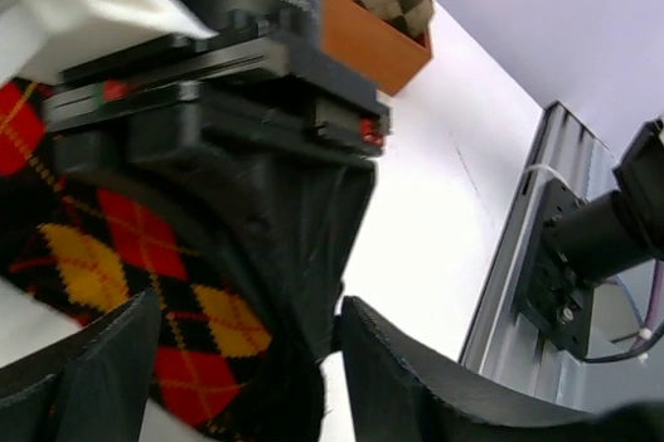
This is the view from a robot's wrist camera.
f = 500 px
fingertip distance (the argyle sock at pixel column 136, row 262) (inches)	4
